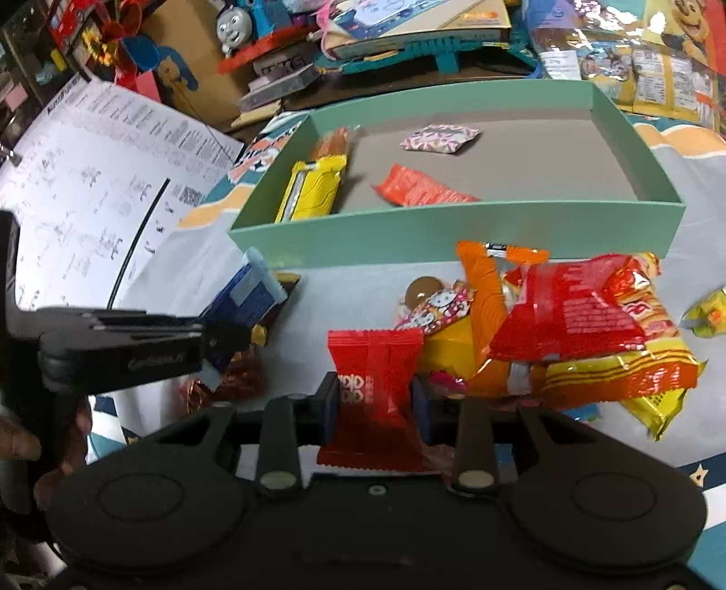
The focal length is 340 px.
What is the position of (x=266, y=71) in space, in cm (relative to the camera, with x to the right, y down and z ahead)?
(-26.8, -56.1, 65.8)

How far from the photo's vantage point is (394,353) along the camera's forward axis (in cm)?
13.6

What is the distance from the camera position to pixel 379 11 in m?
0.421

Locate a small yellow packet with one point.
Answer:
(708, 312)

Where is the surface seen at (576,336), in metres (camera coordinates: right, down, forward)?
(0.091, 0.017, 0.134)

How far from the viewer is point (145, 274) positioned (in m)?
0.394

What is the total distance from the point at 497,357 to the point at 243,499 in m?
0.151

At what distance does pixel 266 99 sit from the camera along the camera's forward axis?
61.9 cm

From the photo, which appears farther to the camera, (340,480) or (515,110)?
(515,110)

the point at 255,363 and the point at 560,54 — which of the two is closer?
the point at 255,363

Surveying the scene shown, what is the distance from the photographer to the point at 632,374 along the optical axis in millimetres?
124

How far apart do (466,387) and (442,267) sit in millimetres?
109

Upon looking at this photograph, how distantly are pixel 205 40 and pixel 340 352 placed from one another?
819 millimetres

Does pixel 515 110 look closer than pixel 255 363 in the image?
No

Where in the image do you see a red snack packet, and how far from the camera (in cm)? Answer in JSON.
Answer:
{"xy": [374, 376], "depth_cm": 13.3}

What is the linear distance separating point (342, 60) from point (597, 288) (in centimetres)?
60.3

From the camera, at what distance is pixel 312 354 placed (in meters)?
0.251

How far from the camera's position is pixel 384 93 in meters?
0.527

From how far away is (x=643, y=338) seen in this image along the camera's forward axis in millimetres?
114
